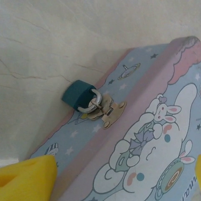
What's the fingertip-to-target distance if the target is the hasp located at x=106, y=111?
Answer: 3.8 cm
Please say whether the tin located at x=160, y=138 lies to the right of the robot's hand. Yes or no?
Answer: Yes
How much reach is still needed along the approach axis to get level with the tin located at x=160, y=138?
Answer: 2.9 cm
